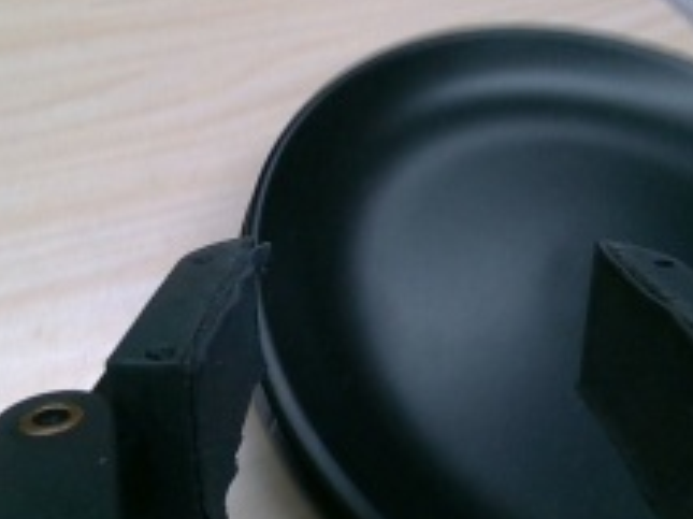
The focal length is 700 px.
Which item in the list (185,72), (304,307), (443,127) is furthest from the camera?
(185,72)

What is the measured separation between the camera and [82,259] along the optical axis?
213 mm

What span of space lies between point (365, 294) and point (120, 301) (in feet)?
0.235

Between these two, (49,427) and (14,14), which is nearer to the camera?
(49,427)

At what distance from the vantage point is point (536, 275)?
21.9 centimetres

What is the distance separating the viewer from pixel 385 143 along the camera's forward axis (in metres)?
0.226

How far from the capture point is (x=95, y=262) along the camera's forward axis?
213mm

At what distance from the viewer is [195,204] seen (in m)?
0.232

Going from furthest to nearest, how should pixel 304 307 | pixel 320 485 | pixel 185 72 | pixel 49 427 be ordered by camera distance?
pixel 185 72, pixel 304 307, pixel 320 485, pixel 49 427

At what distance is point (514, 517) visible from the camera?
0.562ft

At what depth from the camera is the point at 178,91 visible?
26.4 cm

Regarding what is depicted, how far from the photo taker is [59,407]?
7.1 centimetres

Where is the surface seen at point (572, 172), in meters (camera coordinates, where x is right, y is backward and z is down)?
(0.079, -0.241, -0.030)

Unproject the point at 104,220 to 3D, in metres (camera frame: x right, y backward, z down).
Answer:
(-0.076, -0.223, -0.012)

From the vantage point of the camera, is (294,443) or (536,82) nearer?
(294,443)

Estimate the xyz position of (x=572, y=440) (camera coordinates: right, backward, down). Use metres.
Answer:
(0.061, -0.188, 0.049)

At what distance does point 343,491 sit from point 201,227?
10.9cm

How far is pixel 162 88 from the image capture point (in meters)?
0.264

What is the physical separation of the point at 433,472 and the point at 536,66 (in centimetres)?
14.9

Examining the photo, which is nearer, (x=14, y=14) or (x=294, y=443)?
(x=294, y=443)

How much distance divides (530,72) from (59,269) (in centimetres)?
17.0

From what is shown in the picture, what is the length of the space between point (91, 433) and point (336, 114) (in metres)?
0.162

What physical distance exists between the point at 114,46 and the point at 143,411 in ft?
0.777
